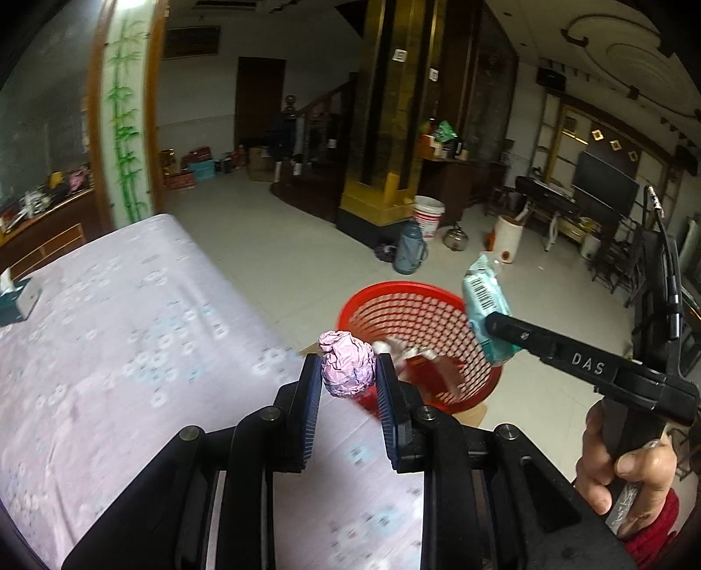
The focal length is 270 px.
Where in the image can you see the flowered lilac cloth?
(110,342)

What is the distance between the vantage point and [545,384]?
1.202m

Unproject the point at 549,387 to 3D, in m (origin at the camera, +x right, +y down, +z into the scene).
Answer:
(1.164, 0.556, 1.180)

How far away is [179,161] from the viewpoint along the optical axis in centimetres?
333.1

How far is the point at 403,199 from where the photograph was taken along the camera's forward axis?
2.062 metres

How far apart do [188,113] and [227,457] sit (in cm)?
481.5

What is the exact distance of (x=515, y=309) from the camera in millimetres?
1731

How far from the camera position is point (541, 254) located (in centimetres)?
267.9

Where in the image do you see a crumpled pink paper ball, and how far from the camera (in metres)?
(346, 369), 0.113 metres

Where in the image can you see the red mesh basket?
[421,316]

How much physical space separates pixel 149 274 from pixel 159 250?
9.1 cm

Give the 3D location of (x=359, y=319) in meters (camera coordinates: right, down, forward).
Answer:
(0.013, 0.036, 0.357)

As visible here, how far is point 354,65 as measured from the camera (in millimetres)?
3972

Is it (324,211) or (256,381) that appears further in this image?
(324,211)

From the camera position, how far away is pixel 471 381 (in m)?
0.323

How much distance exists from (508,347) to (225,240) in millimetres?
2245

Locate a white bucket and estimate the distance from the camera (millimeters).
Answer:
[430, 217], 2219 millimeters

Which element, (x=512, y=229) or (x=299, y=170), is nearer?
(x=512, y=229)

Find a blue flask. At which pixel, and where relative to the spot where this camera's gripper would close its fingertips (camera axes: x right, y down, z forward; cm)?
(410, 248), offset (40.8, -32.8, 162.9)

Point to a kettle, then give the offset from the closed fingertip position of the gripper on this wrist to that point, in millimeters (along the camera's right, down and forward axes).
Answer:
(456,237), offset (967, -530, 2143)

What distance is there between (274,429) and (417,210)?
2344 mm

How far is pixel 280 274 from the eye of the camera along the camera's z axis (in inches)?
69.22

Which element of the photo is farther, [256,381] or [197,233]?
[197,233]
